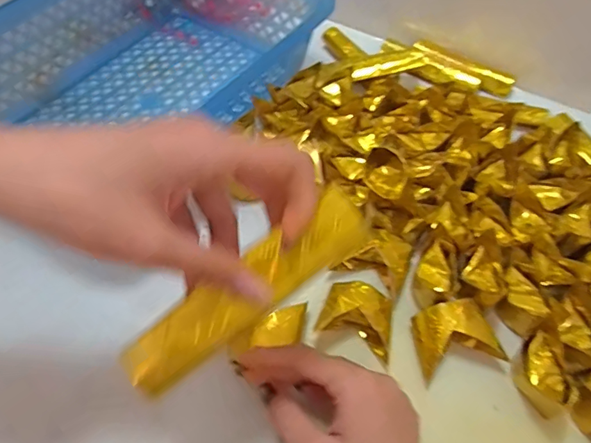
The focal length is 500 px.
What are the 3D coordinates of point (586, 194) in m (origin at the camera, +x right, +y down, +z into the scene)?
(0.235, -0.022, 0.403)

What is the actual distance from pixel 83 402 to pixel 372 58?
0.409 meters

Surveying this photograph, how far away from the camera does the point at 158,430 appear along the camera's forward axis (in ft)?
1.070

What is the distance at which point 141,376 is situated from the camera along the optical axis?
0.239 meters

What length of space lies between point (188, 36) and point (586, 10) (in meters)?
0.540

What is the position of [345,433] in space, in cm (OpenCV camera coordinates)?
(2.8, 11.8, 27.7)

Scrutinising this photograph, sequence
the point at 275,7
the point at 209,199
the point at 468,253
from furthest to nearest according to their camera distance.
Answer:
the point at 275,7, the point at 468,253, the point at 209,199

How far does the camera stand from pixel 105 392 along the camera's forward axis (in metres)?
0.337

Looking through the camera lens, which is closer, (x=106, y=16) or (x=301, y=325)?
(x=301, y=325)

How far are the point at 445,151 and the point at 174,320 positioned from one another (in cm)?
29.9

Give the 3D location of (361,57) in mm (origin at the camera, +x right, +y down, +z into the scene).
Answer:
(70, -174, 528)

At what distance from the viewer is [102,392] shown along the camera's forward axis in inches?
13.27

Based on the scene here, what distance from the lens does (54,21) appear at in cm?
48.2

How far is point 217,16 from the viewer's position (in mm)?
566

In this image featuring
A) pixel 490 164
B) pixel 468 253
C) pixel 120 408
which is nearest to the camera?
pixel 120 408

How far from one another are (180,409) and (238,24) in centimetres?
41.7

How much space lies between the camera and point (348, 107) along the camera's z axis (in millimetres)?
478

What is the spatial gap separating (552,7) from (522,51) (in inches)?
2.61

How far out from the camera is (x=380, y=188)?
1.287 ft

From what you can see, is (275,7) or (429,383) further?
(275,7)

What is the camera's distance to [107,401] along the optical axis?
0.335 m

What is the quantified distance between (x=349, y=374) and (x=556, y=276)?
20.1cm

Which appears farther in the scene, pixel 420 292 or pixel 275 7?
pixel 275 7
